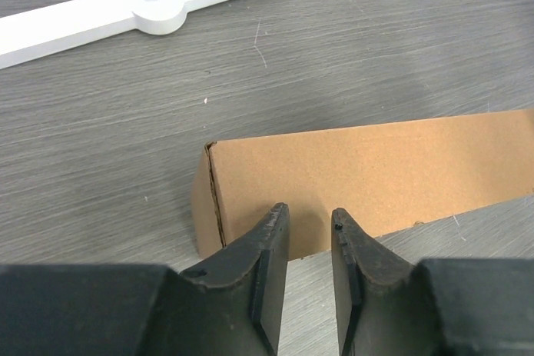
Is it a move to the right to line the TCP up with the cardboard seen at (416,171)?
yes
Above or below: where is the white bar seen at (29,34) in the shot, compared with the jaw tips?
In the shot, the white bar seen at (29,34) is above the jaw tips.
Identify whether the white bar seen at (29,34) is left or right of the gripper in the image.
Left!
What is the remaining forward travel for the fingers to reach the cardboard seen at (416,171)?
Still 3.7 centimetres.
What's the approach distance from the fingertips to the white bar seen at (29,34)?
Close to 18.0 centimetres.
